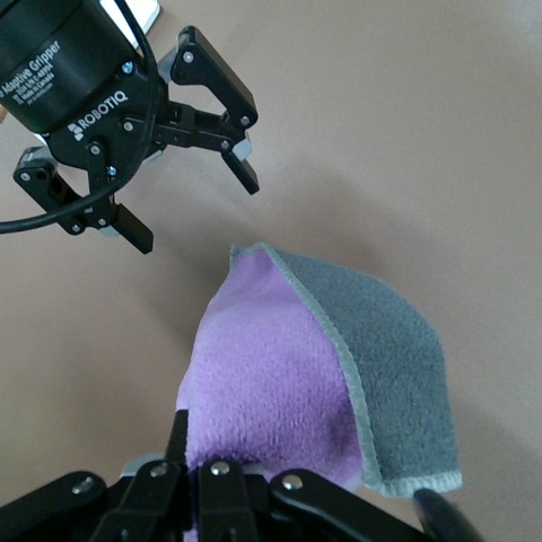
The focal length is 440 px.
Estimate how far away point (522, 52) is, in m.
0.40
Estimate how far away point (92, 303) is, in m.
0.55
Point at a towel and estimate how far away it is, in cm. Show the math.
Pixel: (315, 373)
Endpoints: (193, 350), (445, 387)
Apparent size = √((445 − 193)² + (387 − 350)²) = 255 px
Physical size ≈ 9.5 cm
Depth = focal length × physical size ÷ apparent size = 440 × 9.5 ÷ 255 = 16.4 cm
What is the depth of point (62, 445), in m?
0.54
